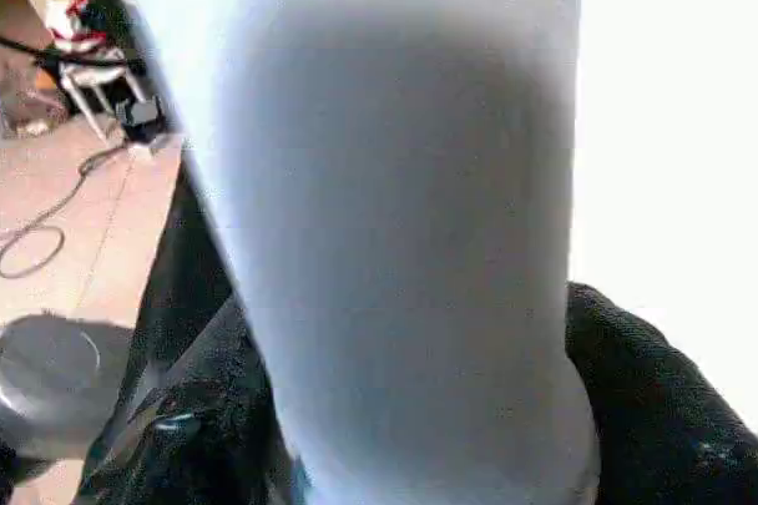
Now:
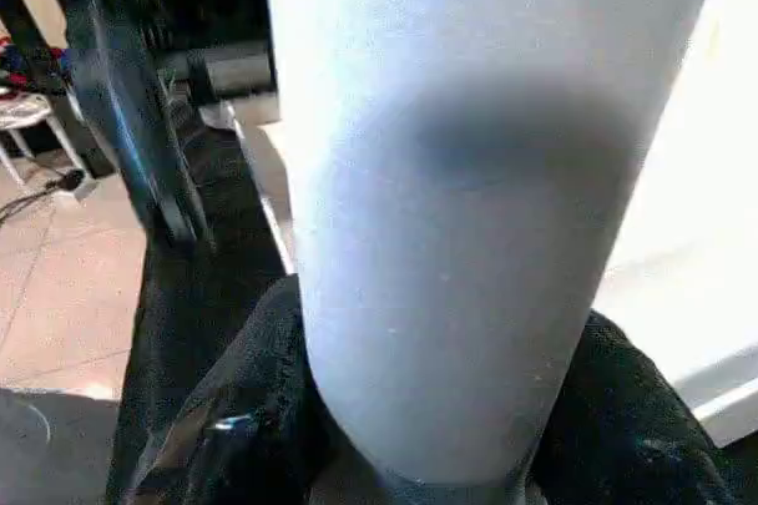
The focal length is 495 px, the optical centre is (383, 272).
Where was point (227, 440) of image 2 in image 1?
on the gripper
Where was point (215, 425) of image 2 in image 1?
on the gripper
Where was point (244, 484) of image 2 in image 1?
on the gripper
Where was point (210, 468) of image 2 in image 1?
on the gripper
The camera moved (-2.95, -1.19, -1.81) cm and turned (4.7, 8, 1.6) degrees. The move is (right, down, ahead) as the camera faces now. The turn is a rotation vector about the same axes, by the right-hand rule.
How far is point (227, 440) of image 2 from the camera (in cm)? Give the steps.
In image 1: it moves with the camera, so can't triangulate
Depth: about 5.8 cm
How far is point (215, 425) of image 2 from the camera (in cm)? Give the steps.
In image 1: it moves with the camera, so can't triangulate
Depth: about 6.0 cm
